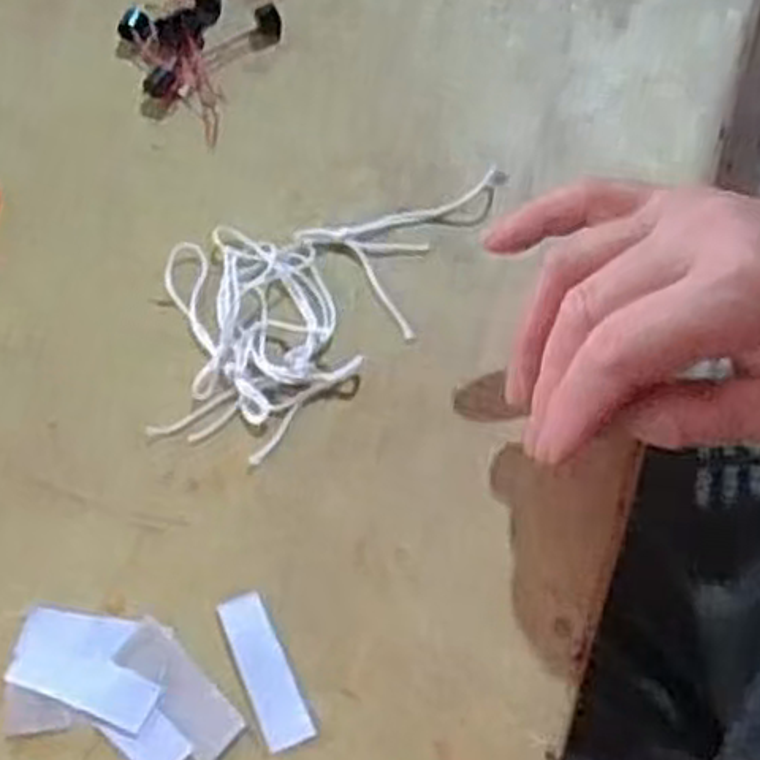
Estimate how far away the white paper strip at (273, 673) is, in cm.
33.9
